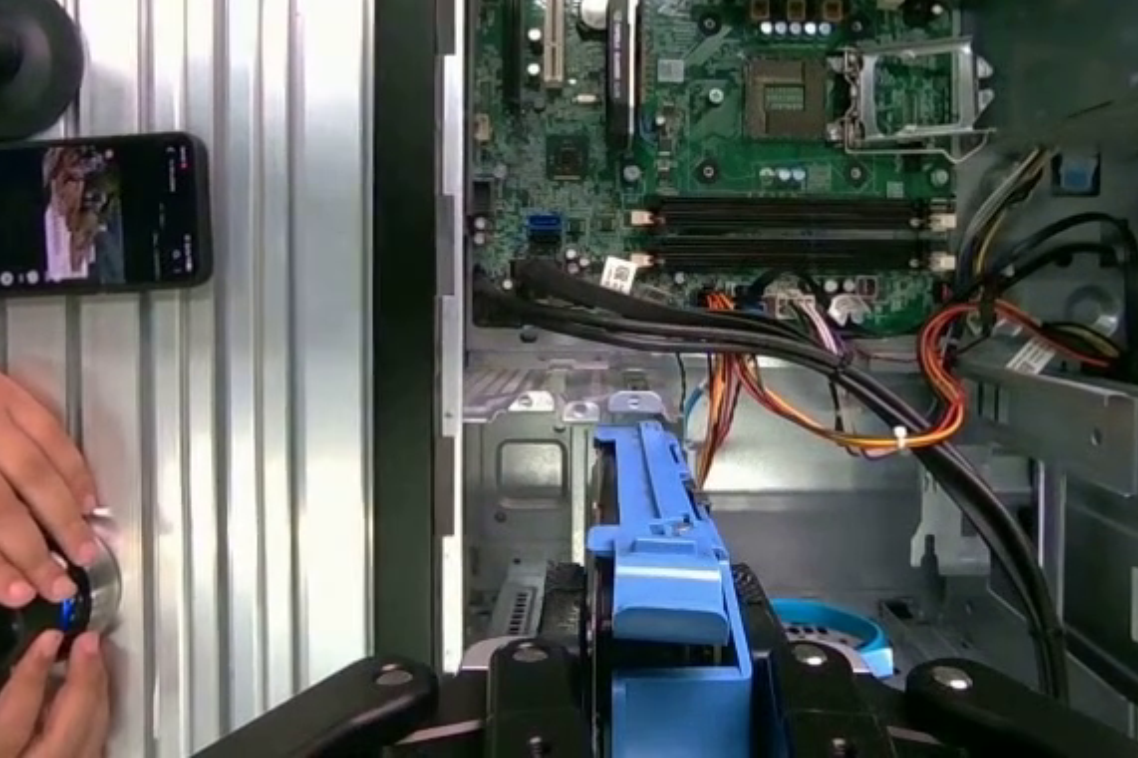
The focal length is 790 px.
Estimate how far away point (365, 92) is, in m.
0.413
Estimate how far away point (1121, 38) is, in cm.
28.0
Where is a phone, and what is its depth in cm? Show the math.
Pixel: (98, 214)
Opposite edges: (84, 138), (91, 292)
Apparent size = √((91 - 84)² + (292 - 138)²) = 154 px
True size ≈ 7.9 cm
Depth = focal length × true size / apparent size = 790 × 7.9 / 154 = 40.5 cm
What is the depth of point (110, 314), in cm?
41.4
